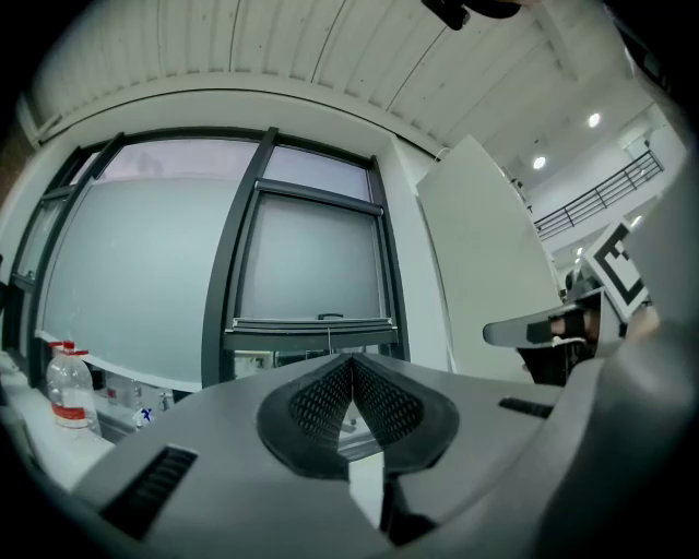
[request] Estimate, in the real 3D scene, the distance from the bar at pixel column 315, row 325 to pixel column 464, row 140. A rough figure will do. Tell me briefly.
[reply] Somewhere around 115 cm.
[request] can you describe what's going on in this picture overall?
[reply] it's a wide fisheye view from a gripper indoors, with its dark textured fingertips near the bottom middle. behind it there are big framed windows with blinds pulled down, and some clear bottles sit on the left. on the right there's a second gripper-like device with a black and white marker, and a railing higher up behind it.
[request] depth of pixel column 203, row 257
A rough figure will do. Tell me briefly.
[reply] 65 cm or so.
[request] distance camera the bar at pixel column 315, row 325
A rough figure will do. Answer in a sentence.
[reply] The bar at pixel column 315, row 325 sits about 72 cm away.
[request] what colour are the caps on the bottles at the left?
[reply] red
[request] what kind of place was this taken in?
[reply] it's indoors, in a bright room with white walls, large windows and a railed upper level.
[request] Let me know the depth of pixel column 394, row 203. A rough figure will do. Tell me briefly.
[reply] Looks like 108 cm.
